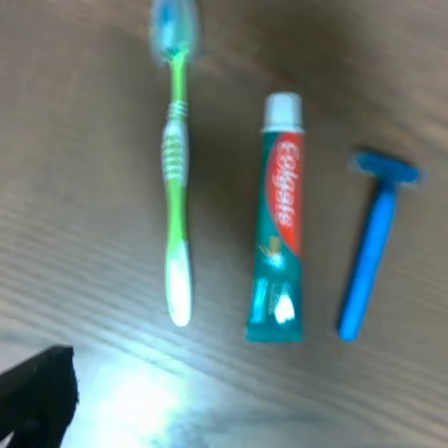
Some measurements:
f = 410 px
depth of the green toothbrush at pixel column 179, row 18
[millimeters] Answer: 233
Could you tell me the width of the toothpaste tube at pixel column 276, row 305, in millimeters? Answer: 26
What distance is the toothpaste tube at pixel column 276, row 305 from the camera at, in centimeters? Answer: 23.8
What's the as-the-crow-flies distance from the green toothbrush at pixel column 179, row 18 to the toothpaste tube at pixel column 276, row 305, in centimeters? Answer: 17.7
